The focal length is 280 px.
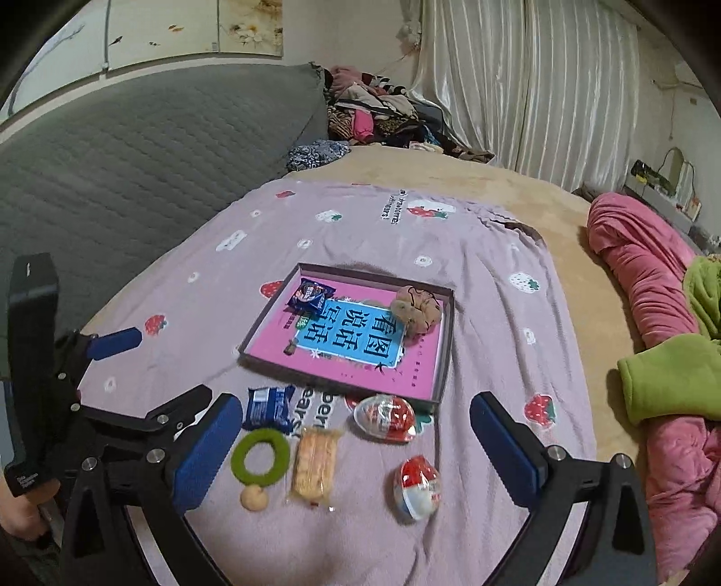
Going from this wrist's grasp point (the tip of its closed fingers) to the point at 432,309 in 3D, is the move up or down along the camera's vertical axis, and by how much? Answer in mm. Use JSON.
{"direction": "up", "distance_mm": 45}

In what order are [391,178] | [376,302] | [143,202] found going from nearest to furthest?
[376,302]
[143,202]
[391,178]

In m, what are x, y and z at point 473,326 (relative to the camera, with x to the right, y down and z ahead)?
(0.197, 0.019, 0.442)

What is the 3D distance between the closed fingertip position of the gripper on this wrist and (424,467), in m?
0.185

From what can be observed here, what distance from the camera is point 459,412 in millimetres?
337

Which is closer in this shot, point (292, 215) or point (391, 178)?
point (292, 215)

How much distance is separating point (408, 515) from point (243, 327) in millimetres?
387

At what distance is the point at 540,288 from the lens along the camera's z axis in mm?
506

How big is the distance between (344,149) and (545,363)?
4.551 feet

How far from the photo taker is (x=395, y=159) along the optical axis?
1.211 meters

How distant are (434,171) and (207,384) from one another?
1174 mm

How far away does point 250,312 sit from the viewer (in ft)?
1.580

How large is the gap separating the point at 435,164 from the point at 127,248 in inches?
51.51

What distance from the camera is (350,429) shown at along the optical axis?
33.2 centimetres

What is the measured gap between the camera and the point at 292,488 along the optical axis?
0.270 m

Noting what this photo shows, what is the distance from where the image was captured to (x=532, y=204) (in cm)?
87.6

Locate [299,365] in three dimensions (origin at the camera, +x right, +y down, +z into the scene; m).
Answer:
(-0.086, 0.075, 0.405)

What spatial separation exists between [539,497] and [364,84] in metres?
2.233

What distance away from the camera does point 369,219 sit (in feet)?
2.283

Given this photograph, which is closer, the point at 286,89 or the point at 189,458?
the point at 189,458

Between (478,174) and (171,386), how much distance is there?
1.370 m

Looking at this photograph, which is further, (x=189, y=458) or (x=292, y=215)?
(x=292, y=215)

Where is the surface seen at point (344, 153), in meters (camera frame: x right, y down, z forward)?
(-0.070, -0.855, 1.293)

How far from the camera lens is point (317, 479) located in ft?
0.843

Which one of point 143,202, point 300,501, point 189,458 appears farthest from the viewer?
point 143,202

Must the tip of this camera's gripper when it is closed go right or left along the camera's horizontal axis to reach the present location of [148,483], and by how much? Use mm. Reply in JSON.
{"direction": "left", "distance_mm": 60}

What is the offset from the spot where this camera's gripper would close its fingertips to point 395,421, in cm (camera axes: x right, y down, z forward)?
(4.3, 8.5, 17.0)
